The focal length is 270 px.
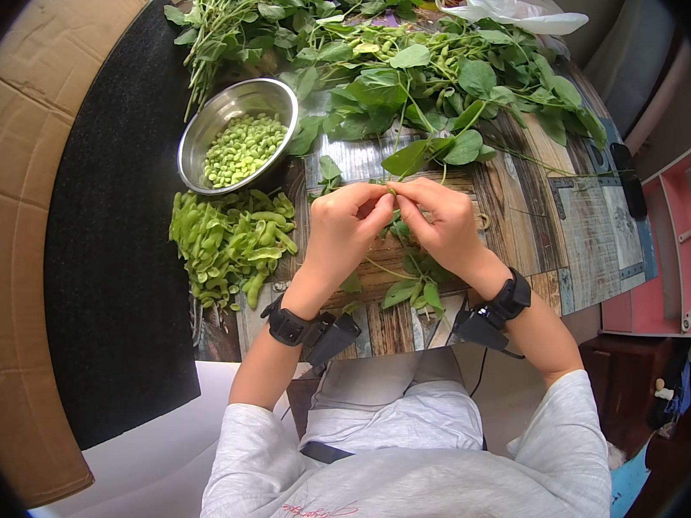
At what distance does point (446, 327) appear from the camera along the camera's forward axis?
30.2cm

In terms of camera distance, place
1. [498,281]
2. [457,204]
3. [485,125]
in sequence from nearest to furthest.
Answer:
[457,204]
[498,281]
[485,125]

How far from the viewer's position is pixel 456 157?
11.67 inches

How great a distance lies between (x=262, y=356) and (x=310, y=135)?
0.305 meters

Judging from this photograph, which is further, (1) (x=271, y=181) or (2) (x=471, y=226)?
(1) (x=271, y=181)

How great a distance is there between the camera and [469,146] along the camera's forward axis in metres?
0.293

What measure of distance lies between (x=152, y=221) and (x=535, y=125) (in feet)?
1.986

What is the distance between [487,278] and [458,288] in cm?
6.4

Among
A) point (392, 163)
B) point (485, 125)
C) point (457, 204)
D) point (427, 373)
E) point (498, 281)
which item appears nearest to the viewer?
point (457, 204)

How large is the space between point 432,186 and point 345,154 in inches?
6.43

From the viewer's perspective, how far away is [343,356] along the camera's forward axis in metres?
0.315

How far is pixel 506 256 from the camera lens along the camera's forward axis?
0.303 meters

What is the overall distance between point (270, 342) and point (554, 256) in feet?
1.274

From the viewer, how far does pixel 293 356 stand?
0.288 metres

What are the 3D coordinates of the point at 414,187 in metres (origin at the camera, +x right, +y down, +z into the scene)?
(0.066, -0.067, 0.240)

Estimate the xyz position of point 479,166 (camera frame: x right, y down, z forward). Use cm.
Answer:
(18.8, -12.9, 32.3)

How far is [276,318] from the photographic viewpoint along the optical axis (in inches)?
10.01

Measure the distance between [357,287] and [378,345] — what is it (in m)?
0.075

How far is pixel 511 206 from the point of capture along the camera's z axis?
310mm

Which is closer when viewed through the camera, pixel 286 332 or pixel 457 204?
pixel 457 204

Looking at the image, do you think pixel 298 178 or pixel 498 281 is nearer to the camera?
pixel 498 281

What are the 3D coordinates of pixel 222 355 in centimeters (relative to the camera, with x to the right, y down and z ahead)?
(-17.7, 13.9, 33.5)

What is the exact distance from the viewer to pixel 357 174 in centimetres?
34.5
